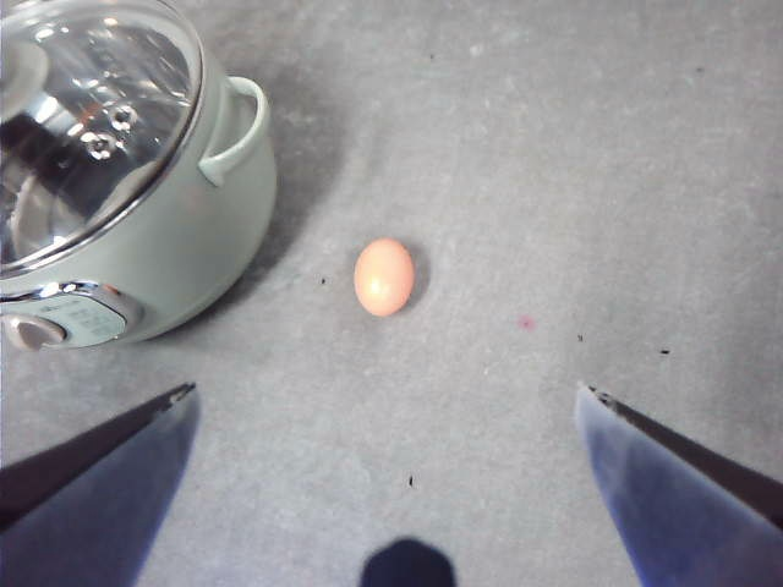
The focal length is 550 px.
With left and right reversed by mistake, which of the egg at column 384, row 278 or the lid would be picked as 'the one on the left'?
The egg
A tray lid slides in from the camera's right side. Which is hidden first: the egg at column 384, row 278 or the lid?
The egg
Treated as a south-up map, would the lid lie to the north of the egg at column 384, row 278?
No
